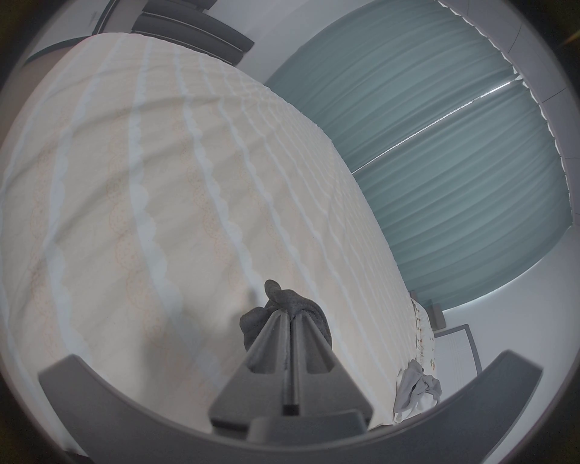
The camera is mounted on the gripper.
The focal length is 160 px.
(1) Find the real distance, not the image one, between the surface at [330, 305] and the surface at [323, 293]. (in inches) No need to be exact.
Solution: 1 inch
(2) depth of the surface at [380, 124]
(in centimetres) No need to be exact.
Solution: 110 centimetres
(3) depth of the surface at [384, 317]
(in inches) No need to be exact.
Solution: 15 inches
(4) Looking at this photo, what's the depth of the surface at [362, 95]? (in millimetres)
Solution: 1086 millimetres
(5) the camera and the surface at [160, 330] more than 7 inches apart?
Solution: no
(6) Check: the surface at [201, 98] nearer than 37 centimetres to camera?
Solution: yes
